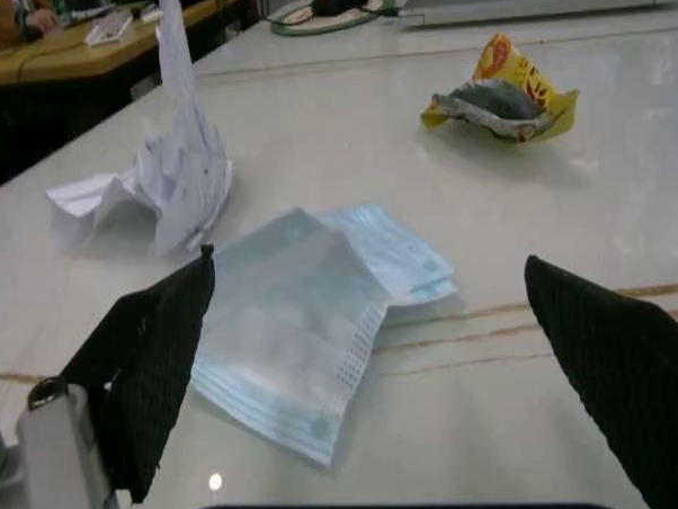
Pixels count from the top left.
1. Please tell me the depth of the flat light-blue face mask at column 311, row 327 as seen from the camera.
15.7 centimeters.
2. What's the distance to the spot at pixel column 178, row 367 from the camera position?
9.1 centimeters.
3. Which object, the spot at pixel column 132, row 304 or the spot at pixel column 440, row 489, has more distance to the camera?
The spot at pixel column 440, row 489.
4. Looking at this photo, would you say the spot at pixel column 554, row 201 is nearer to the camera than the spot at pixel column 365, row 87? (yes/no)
Yes.
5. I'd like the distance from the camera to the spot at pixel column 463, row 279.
17.6 centimeters.
